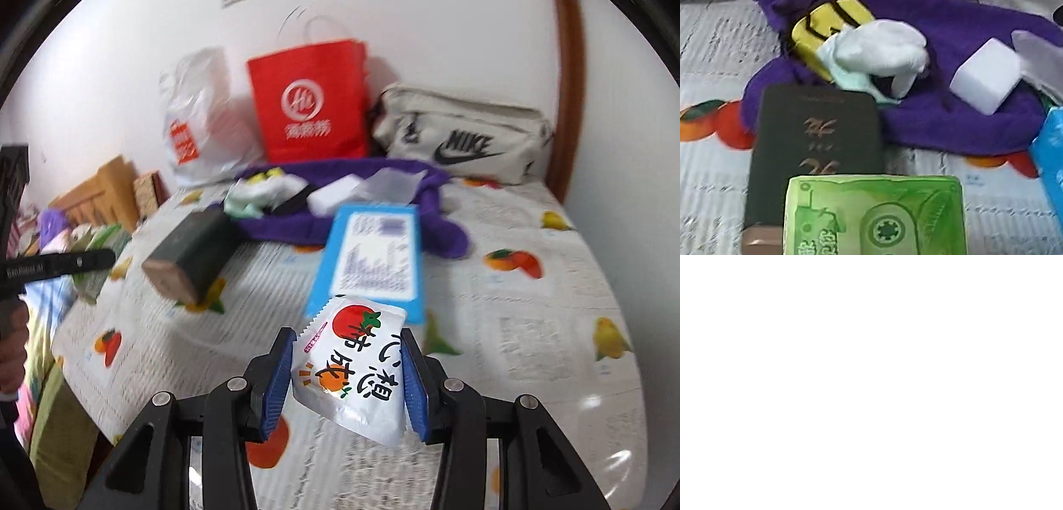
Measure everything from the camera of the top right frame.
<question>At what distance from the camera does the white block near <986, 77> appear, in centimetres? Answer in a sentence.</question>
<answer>The distance between the lens and the white block near <986, 77> is 36.1cm.</answer>
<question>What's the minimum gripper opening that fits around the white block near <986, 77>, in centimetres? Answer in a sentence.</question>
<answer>The white block near <986, 77> measures 5.2cm across.</answer>
